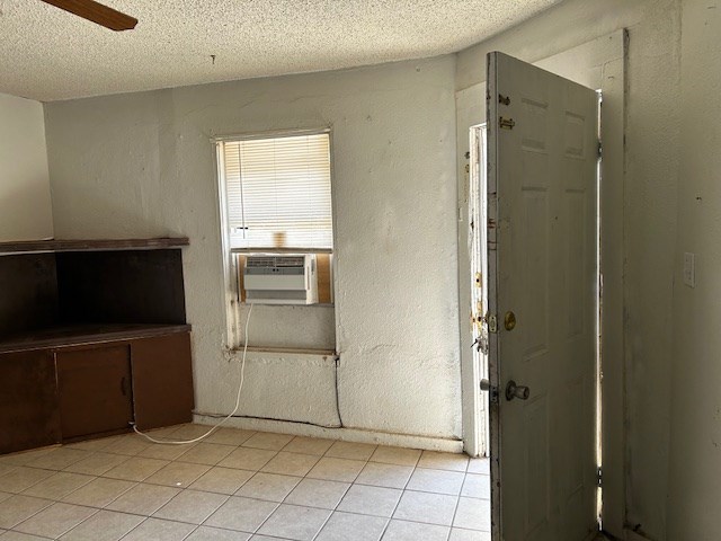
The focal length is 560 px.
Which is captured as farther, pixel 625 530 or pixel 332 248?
pixel 332 248

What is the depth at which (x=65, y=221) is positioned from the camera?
4355mm

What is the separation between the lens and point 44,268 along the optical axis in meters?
4.25

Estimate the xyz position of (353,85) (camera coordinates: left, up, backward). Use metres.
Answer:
(0.05, 1.19, -3.57)

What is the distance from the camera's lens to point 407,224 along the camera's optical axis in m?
3.52

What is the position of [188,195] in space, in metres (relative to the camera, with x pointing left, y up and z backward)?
(1.24, 0.54, -4.00)

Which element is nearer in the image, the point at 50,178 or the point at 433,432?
the point at 433,432

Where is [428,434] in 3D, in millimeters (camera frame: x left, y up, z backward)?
(-441, -1060, -3590)

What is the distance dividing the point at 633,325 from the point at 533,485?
79cm

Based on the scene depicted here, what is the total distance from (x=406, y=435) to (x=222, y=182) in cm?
215

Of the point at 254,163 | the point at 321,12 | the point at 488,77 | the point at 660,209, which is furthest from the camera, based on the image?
the point at 254,163

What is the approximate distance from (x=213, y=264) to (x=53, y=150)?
1633 millimetres

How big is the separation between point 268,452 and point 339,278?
48.2 inches

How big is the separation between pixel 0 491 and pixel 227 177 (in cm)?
235

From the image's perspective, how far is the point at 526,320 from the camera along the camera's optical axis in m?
1.98

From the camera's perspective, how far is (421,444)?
3600 millimetres

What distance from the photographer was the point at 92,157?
4.23m

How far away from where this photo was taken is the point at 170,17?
2.66 metres

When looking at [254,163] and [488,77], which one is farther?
[254,163]

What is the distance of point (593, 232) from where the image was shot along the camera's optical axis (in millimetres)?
2381

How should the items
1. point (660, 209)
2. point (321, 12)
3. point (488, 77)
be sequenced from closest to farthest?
point (488, 77), point (660, 209), point (321, 12)

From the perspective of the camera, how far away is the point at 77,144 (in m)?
4.25

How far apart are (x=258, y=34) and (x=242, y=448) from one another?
101 inches
